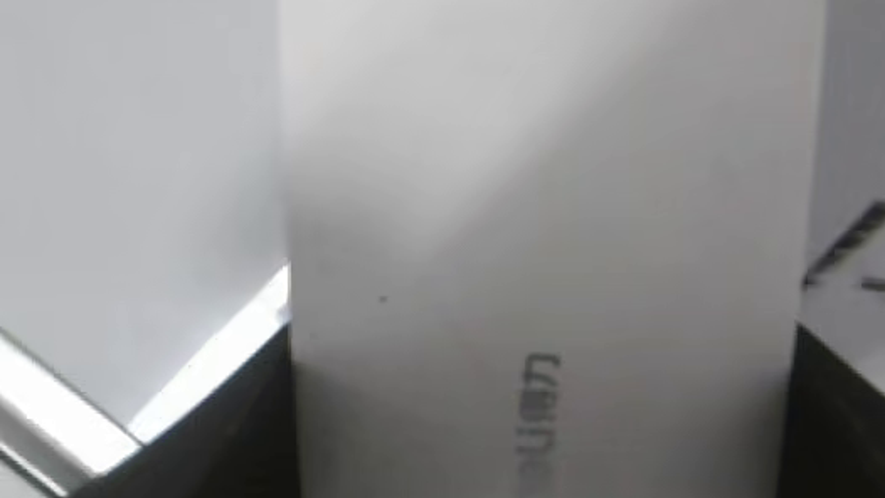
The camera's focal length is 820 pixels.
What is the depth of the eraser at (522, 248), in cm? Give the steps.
Physical span ≈ 6.0 cm
Opposite edges: (290, 248), (805, 248)
Apparent span = 805 - 290 = 515 px
Depth = focal length × physical span / apparent span = 820 × 6.0 / 515 = 9.6 cm
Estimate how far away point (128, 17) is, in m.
0.131
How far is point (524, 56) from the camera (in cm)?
9.1
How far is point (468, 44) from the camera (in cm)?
9.1
